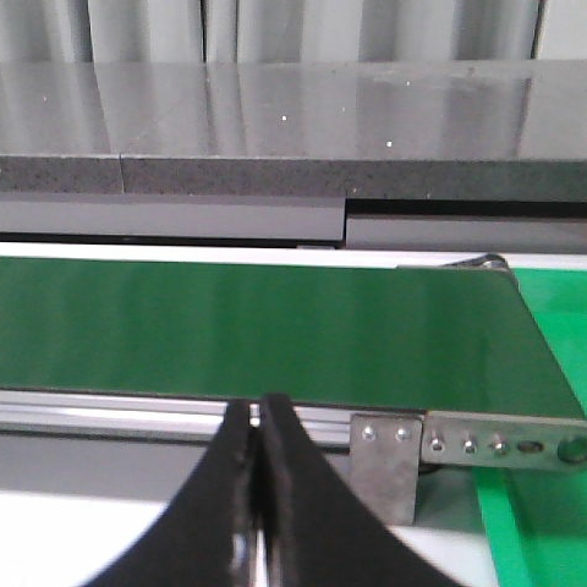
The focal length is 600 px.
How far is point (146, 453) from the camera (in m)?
0.365
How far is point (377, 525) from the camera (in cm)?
7.3
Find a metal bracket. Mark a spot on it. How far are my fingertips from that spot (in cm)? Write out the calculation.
Where the fingertips would meet: at (268, 444), depth ~ 11.7 cm
Metal bracket: at (383, 440), depth ~ 29.1 cm
Ahead = object depth - fingertip depth = 29.1 - 11.7 = 17.4 cm
Right of the fingertips ~ 6.0 cm
Down from the fingertips ~ 4.6 cm
Straight-line distance = sqrt(ahead**2 + right**2 + down**2) = sqrt(17.4**2 + 6.0**2 + 4.6**2) = 19.0 cm
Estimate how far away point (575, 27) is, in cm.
104.1
